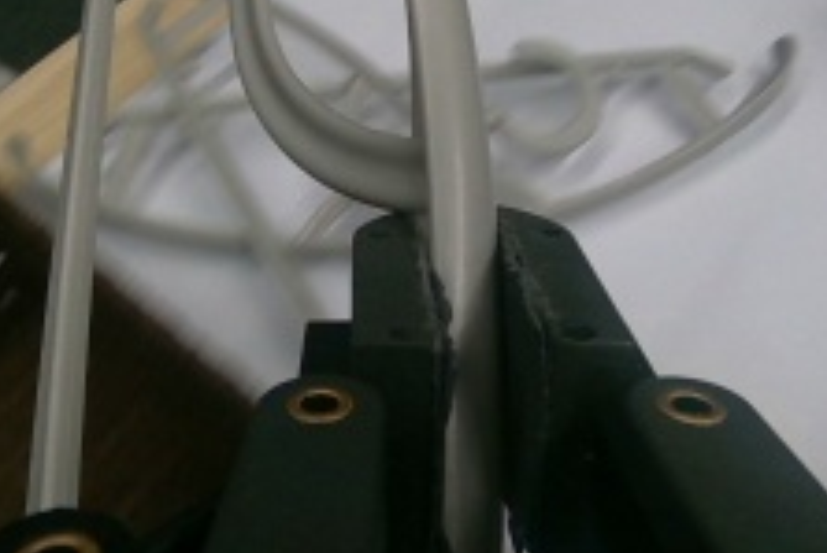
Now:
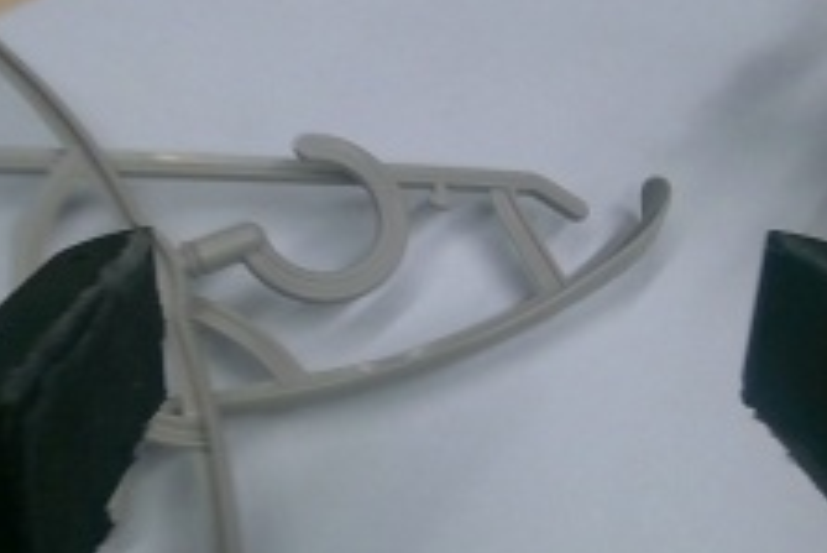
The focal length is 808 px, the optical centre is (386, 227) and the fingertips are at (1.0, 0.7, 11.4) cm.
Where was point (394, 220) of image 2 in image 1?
[591, 94]
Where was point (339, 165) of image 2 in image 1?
[544, 62]
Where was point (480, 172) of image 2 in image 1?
[648, 52]
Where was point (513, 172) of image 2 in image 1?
[674, 49]
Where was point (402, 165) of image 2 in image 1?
[592, 54]
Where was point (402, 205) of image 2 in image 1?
[594, 84]
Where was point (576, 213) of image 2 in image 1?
[723, 73]
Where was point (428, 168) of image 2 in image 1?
[610, 54]
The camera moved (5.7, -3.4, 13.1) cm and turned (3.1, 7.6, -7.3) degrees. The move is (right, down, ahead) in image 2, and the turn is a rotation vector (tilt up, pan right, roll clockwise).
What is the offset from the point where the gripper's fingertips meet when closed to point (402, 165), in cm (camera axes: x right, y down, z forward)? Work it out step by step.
Same point in image 1: (592, 54)
Lens distortion: small
Corrected for the turn = (592, 54) rotated by (-3.1, -7.6, 7.3) degrees = (497, 123)
Disparity in x = 497 − 402 = 95 px
Pixels from centre = 497 − 386 = 111 px
Depth = (focal length × move right − pixels from centre × move ahead) / disparity = (808 × 5.7 − 111 × 13.1) / 95 = (4605.6 − 1454.1) / 95 = 3151.5 / 95 = 33.2 cm
Right of the camera = (x − centre x) × depth / focal length = (402 − 386) × 33.2 / 808 = 0.7 cm
Down from the camera = (y − centre y) × depth / focal length = (165 − 227) × 33.2 / 808 = -2.5 cm
From the fingertips = (right, down, depth) − fingertips = (0.7, -2.5, 33.2) − (1.0, 0.7, 11.4) = (-0.3, -3.2, 21.8) cm
Would the fingertips close on that exact spot? no
